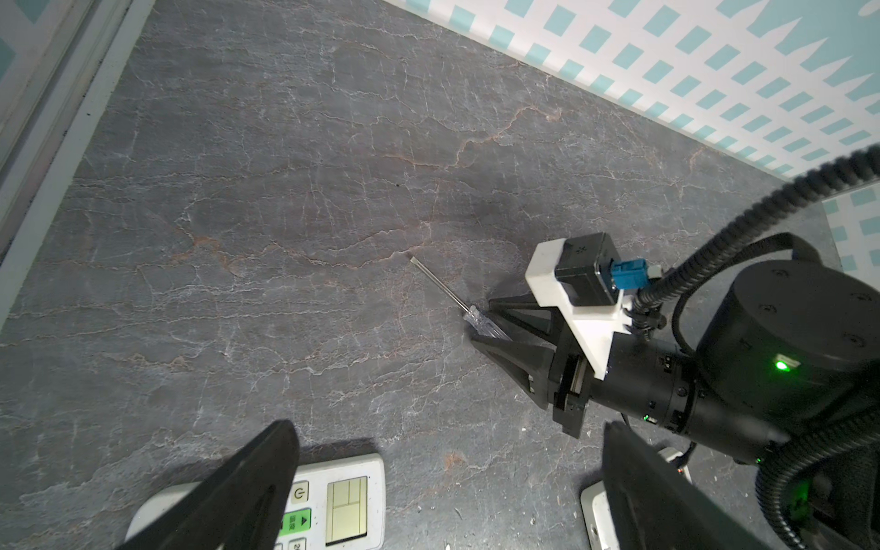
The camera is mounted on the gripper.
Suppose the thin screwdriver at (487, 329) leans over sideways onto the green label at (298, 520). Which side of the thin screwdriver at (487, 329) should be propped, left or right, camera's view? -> Left
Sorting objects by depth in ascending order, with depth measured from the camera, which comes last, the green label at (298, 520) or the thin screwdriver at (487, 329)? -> The thin screwdriver
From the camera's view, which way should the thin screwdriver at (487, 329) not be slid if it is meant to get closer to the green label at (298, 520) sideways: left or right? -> Right
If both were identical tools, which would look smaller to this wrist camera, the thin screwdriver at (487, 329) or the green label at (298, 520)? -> The thin screwdriver
